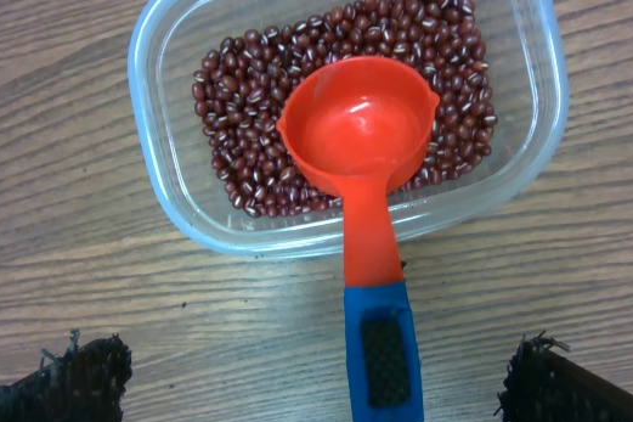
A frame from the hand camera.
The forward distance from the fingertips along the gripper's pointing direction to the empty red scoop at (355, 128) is 0.113 metres.
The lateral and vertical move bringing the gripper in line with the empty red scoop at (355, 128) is 0.015 metres right and 0.032 metres up.
